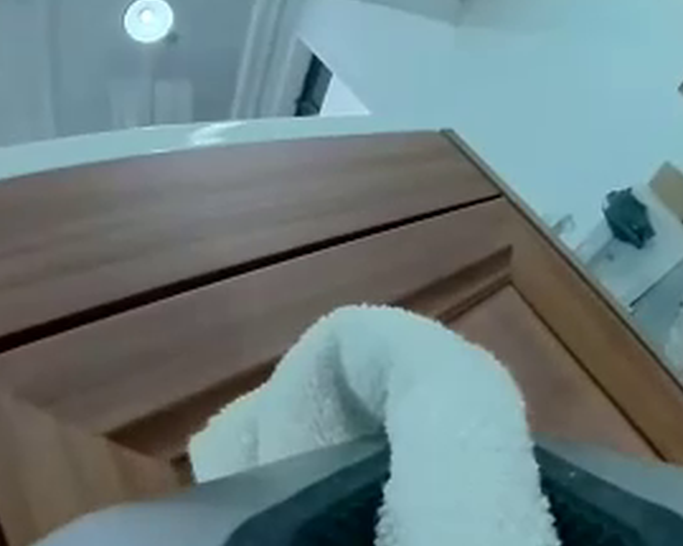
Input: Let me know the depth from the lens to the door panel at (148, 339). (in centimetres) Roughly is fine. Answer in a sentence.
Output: The distance between the lens and the door panel at (148, 339) is 13 cm.
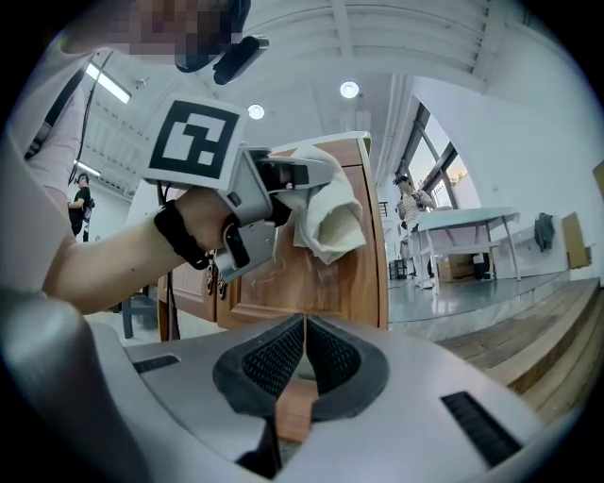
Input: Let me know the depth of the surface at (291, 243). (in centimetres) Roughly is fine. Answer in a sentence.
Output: The distance between the lens and the surface at (291, 243) is 23 cm.
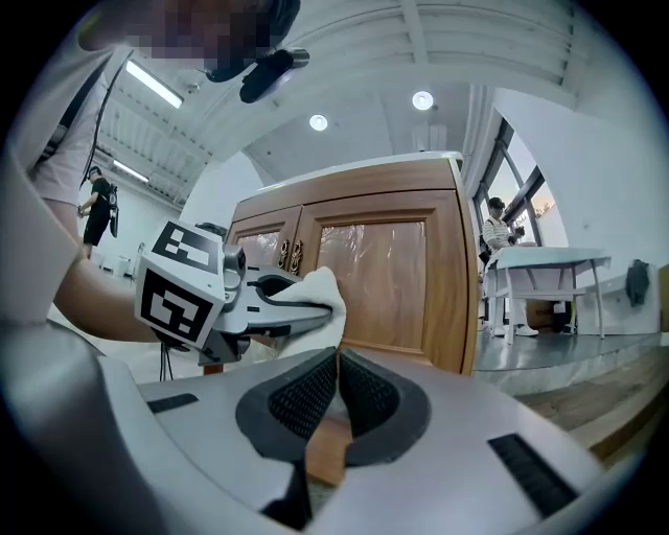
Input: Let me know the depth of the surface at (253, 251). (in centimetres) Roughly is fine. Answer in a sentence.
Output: The distance between the lens and the surface at (253, 251) is 36 cm.
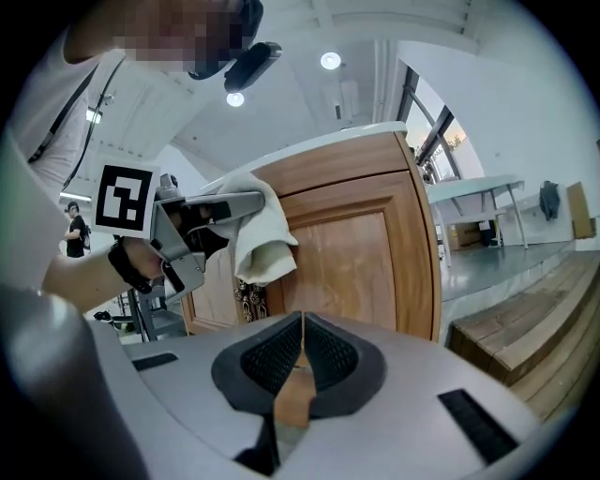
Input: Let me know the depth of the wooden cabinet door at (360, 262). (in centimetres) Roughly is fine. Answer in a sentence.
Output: The distance between the lens and the wooden cabinet door at (360, 262) is 19 cm.
